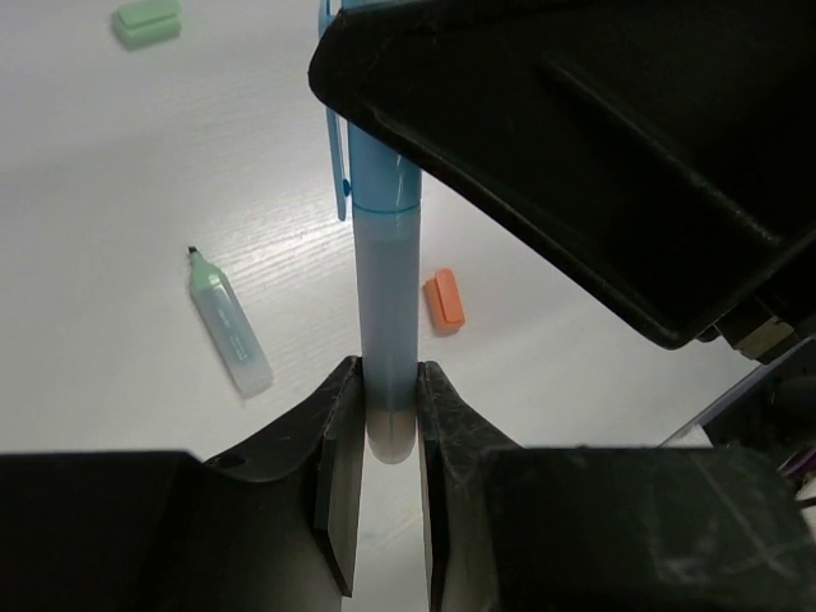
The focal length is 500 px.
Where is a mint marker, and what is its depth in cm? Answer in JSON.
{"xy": [239, 349], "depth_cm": 32.3}
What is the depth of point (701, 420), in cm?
45.0
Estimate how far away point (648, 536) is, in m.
0.031
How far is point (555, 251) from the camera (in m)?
0.088
